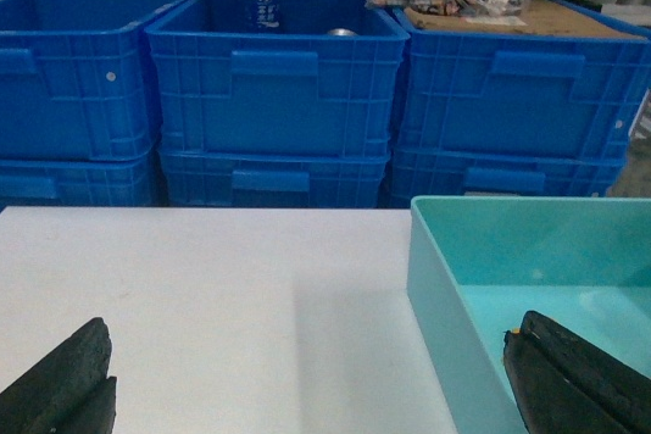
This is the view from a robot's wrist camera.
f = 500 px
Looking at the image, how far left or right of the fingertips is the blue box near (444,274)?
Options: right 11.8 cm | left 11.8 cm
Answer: right 11.8 cm
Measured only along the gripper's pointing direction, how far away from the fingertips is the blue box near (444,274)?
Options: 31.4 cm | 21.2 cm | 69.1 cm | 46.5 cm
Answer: 21.2 cm
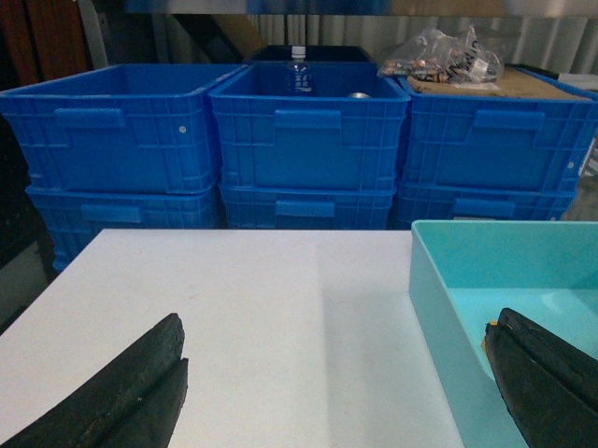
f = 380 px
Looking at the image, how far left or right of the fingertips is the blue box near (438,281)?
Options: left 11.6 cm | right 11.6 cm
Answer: right 11.6 cm
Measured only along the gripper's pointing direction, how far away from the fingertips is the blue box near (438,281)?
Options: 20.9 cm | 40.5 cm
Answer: 20.9 cm
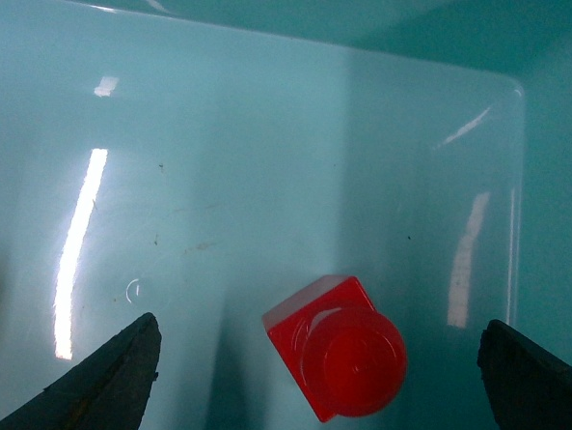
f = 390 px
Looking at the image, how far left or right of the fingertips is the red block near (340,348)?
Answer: Right 0.5 cm.
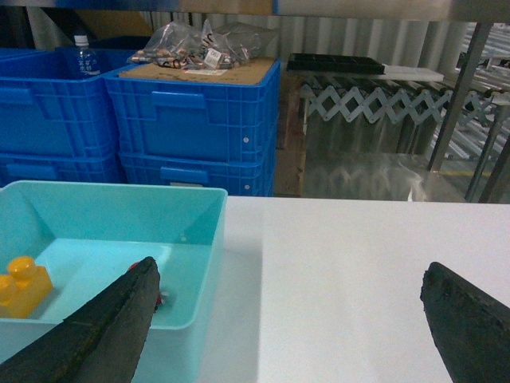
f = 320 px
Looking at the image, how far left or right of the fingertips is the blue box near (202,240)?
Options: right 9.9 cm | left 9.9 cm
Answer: left 9.9 cm
